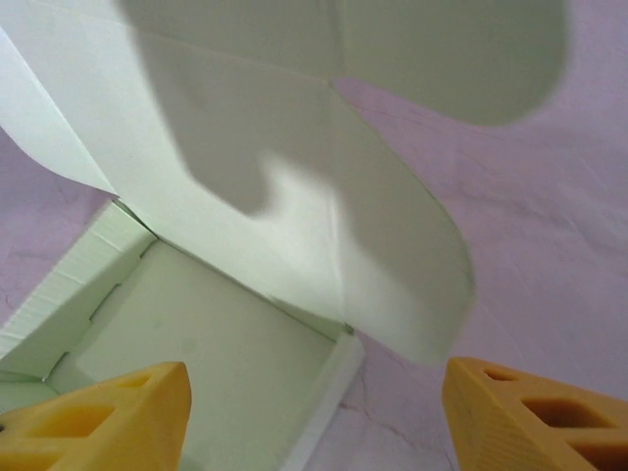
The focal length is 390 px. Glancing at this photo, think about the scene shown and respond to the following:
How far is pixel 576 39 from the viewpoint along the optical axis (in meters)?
0.230

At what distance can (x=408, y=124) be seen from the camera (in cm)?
23.2

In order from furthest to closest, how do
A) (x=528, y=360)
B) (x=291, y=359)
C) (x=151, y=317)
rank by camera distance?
1. (x=151, y=317)
2. (x=291, y=359)
3. (x=528, y=360)

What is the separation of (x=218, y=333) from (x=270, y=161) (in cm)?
13.1

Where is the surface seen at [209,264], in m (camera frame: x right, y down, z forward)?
(-0.056, 0.015, 0.216)

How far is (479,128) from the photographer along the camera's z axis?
8.64 inches

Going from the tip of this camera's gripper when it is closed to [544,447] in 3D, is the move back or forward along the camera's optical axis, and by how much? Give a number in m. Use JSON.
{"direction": "back", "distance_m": 0.037}

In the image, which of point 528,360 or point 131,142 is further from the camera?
point 528,360

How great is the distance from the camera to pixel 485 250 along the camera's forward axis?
0.189 metres

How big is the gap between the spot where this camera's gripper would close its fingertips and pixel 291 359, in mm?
99

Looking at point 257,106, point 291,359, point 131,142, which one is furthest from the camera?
point 291,359

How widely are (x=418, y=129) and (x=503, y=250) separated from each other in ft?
0.287

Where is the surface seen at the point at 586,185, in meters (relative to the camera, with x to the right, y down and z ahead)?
(0.138, -0.025, 0.190)

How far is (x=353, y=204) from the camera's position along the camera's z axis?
3.55 inches

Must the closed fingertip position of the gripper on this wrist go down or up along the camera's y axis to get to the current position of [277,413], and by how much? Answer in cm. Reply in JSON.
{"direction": "down", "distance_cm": 4.8}

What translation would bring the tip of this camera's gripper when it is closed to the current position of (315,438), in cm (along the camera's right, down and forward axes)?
(0.1, 5.3, 7.4)

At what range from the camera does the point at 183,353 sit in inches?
7.98

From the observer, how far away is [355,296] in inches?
4.97

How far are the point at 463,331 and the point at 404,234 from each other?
0.111 meters

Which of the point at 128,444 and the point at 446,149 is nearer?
the point at 128,444

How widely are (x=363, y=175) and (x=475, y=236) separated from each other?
134 millimetres

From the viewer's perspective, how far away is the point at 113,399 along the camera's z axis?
72 mm

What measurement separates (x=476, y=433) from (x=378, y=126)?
0.193 m

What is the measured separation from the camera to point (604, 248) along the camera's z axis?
17.6 centimetres

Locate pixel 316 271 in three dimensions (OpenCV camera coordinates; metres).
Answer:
(0.002, 0.012, 0.130)

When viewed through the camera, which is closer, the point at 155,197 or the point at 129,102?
the point at 129,102

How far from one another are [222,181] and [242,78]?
0.046 m
